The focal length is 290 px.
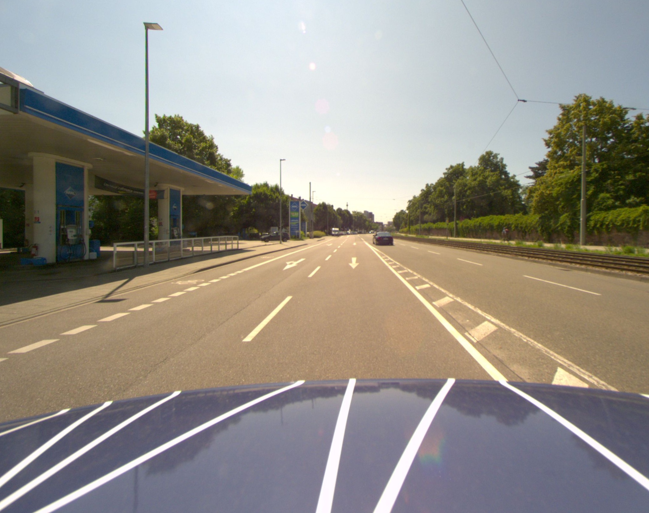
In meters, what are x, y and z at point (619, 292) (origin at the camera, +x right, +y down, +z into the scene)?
(7.83, 0.97, 7.03)

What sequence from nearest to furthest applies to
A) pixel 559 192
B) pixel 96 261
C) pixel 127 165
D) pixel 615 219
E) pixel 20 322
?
pixel 20 322 < pixel 127 165 < pixel 96 261 < pixel 615 219 < pixel 559 192

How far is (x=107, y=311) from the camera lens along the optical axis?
7.41 m

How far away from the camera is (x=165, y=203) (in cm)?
2073

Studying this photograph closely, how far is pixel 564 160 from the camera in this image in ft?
88.9

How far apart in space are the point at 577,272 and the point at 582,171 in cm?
2191

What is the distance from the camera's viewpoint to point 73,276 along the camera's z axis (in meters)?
12.0

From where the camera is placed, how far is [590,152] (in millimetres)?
24682

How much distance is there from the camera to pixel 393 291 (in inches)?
312

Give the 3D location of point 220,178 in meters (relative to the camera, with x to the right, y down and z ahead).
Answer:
(-6.85, -5.27, 20.16)

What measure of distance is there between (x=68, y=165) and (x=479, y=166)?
5898cm

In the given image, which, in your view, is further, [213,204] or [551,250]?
[213,204]

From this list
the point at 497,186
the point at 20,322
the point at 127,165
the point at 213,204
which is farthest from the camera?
the point at 497,186

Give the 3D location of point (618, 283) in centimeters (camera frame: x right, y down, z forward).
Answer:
(911, 87, 823)

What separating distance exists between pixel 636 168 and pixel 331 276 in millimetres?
30188

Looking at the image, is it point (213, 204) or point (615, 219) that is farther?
point (213, 204)

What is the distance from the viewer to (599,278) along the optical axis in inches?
372

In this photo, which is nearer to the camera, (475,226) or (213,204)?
(213,204)

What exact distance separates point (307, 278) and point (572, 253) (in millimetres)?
18713

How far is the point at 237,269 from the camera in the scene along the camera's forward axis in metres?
14.3

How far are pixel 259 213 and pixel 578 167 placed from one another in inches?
1849

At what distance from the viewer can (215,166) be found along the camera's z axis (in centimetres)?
4005

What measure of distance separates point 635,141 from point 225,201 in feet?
147
